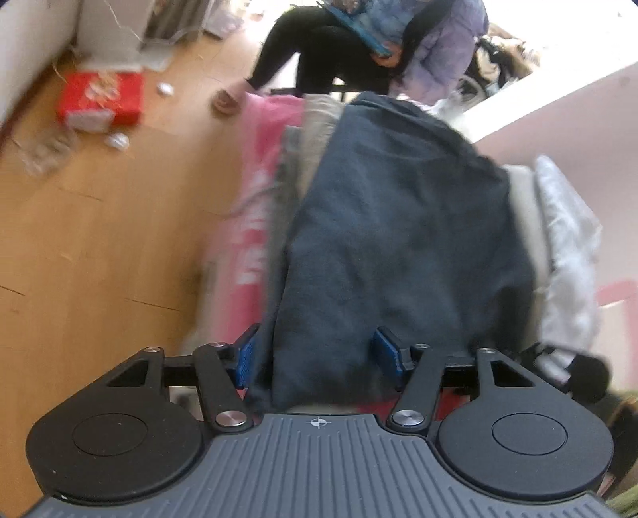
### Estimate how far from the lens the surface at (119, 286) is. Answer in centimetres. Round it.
53 cm.

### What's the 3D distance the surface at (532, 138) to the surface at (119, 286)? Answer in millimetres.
1944 mm.

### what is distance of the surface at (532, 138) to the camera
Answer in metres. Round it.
1.27 m.

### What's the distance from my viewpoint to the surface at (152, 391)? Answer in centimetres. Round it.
6 cm.

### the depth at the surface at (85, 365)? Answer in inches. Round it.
18 in.

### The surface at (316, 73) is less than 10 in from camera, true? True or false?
False.

